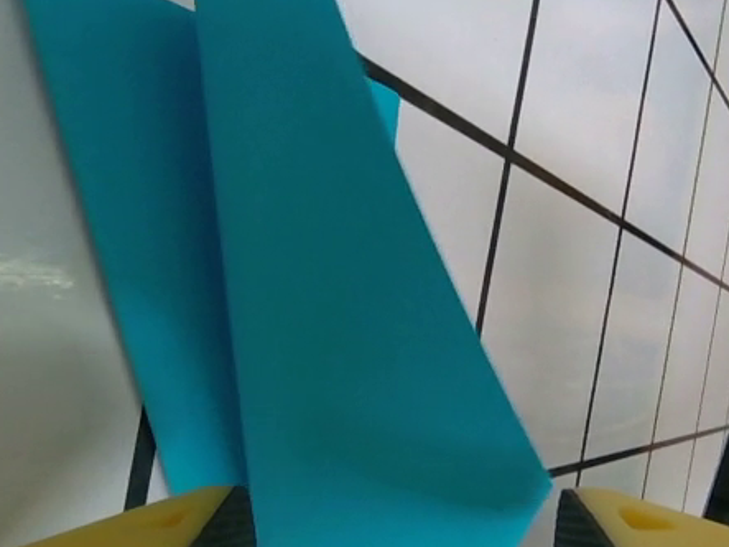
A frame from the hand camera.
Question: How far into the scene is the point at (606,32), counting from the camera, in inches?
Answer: 9.0 in.

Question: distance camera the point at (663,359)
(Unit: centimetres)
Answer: Somewhere near 33.4 cm.

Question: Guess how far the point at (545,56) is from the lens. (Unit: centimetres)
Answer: Depth: 19.5 cm.

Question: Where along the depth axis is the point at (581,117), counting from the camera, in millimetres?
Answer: I'd say 220 mm.

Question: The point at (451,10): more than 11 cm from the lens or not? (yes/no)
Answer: Yes

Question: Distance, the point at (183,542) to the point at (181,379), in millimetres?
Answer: Approximately 39 mm.

